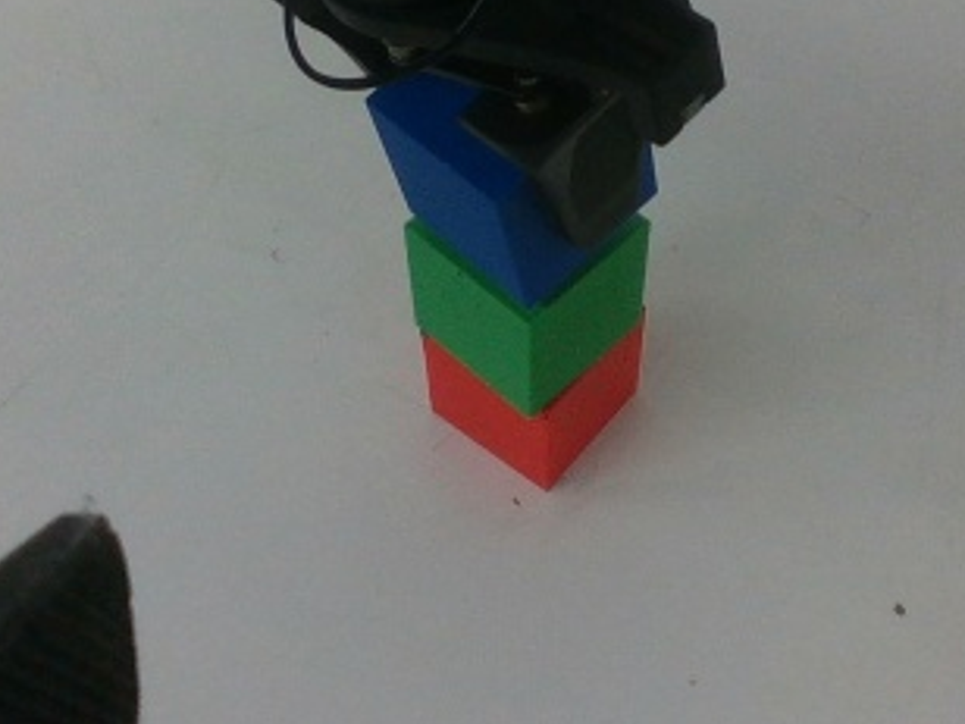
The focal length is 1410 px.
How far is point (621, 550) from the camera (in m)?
0.44
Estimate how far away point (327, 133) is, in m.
0.55
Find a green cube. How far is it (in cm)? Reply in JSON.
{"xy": [524, 346], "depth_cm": 38.6}
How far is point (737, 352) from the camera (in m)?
0.49
